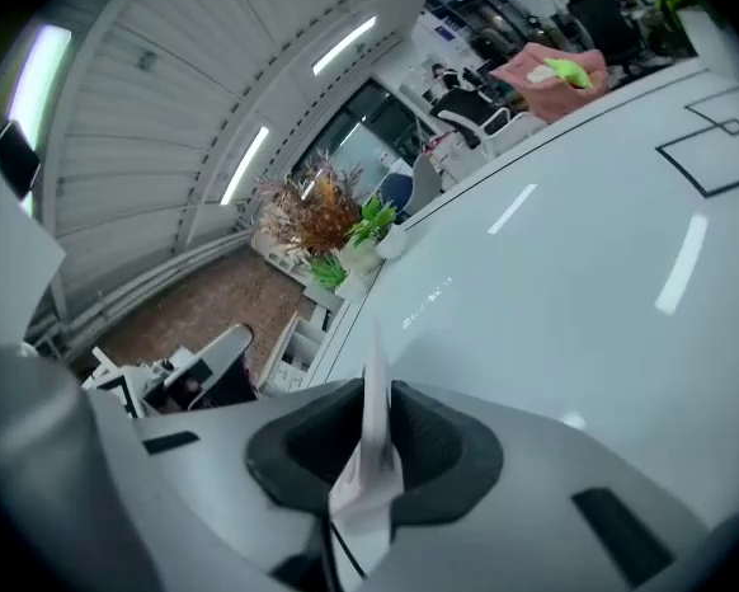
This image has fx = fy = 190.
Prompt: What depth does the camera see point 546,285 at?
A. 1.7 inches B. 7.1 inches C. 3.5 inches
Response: C

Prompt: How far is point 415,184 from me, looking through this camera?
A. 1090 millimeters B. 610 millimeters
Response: A

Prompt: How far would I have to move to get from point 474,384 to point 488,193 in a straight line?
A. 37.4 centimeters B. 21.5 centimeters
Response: B

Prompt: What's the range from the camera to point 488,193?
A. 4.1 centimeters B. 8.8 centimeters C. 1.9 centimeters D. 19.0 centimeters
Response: D

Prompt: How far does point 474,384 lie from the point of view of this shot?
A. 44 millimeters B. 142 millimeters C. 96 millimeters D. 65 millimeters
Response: C

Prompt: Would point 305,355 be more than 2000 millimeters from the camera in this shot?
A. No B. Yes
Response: B

